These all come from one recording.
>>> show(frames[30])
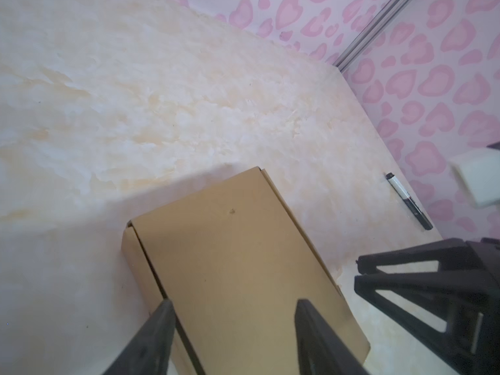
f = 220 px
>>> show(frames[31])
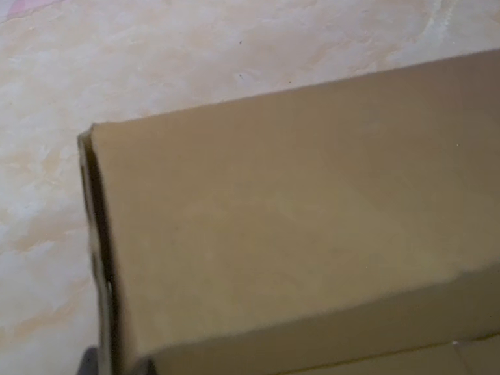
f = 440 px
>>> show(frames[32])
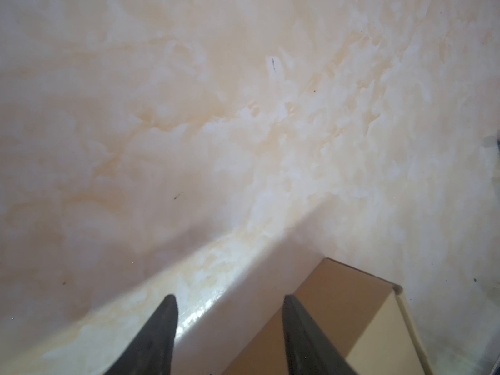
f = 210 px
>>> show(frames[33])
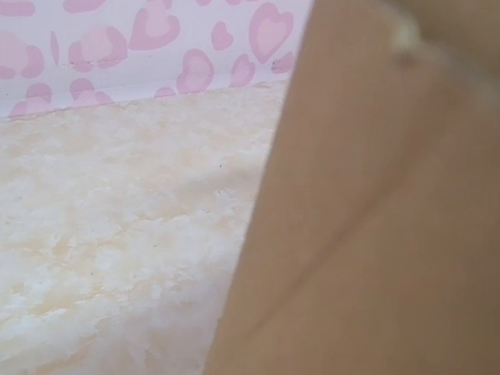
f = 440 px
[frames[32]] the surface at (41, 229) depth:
3.3 inches
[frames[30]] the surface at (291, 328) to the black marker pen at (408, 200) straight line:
19.3 inches
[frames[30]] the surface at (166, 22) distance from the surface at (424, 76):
26.0 inches
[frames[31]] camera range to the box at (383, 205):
3.4 inches
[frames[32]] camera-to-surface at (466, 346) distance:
12.5 inches
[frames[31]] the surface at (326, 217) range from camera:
3.3 inches
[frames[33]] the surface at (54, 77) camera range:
22.2 inches
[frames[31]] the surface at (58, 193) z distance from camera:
10.8 inches
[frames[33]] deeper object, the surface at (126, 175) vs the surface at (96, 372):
the surface at (126, 175)
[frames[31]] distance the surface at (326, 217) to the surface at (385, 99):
1.4 inches
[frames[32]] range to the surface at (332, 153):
6.7 inches
